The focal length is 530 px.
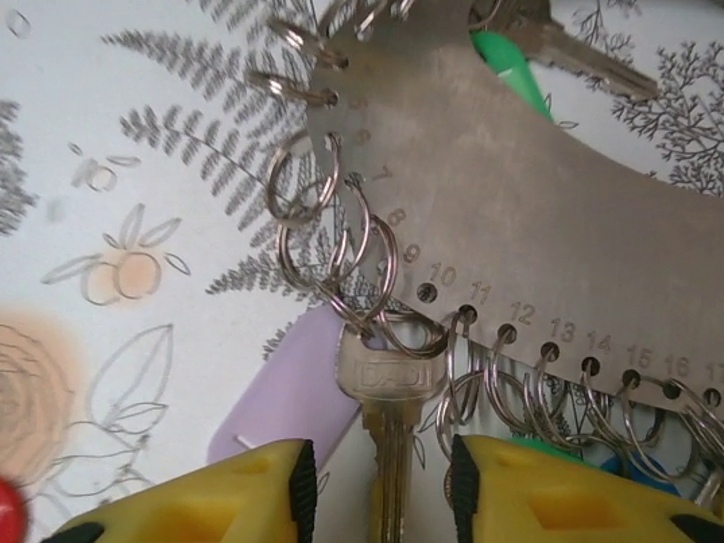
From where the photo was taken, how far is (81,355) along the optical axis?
11.8cm

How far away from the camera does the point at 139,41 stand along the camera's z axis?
0.420 ft

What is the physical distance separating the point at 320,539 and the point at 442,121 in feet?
0.307

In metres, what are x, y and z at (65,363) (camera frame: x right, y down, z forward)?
(-0.065, 0.020, 0.117)

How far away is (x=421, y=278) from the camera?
116 millimetres

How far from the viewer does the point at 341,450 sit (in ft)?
0.378

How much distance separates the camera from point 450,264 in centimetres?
11.5

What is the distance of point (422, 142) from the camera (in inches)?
4.53

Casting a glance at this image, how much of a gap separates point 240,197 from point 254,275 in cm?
1.9

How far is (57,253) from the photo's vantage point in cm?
12.1

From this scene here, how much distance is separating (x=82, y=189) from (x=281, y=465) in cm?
8.3

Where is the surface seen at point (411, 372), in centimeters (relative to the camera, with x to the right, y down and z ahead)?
(1.1, 2.2, 11.6)

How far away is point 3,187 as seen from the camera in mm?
123

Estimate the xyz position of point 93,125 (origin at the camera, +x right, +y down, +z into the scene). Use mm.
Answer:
(-63, -34, 125)

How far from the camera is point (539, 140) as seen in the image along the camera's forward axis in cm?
11.8

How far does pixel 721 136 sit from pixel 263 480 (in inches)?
5.19

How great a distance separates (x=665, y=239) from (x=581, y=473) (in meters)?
0.070

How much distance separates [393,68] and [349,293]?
51 millimetres
